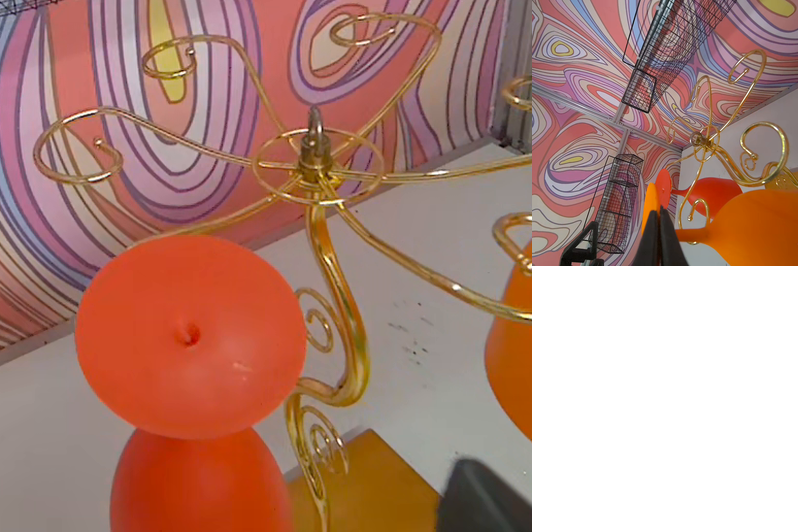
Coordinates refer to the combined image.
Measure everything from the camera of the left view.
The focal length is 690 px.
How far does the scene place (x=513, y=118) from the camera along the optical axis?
99.2cm

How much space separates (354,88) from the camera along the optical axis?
83.1cm

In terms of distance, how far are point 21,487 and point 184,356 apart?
40.9cm

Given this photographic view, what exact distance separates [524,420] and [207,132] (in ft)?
1.544

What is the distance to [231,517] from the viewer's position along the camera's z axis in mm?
299

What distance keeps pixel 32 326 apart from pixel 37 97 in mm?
240

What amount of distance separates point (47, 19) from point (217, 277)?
41.1 centimetres

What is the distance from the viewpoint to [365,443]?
605 millimetres

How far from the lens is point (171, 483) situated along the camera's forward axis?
29.3 centimetres

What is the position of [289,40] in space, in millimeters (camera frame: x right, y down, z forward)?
(24, -225, 744)

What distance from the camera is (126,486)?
0.994 ft

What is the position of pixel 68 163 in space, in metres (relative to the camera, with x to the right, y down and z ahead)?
(-0.191, -0.091, 0.651)

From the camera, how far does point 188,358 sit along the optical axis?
238 millimetres

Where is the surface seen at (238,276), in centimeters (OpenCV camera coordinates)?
(-1.2, 0.2, 25.8)

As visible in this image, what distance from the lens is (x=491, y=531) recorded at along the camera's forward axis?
0.316ft

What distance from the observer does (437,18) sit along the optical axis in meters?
0.855
